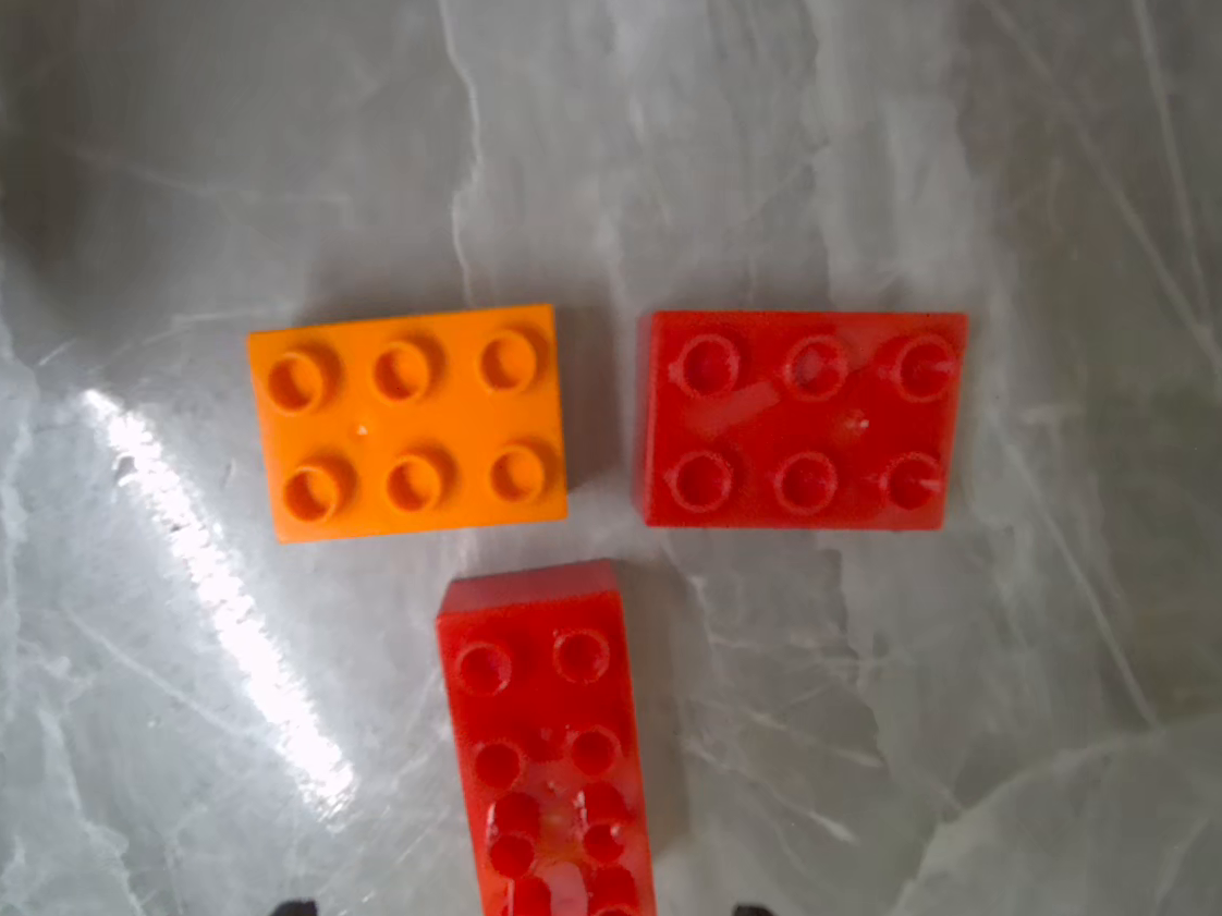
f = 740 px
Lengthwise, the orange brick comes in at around 47 mm.
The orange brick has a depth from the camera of 115 mm.
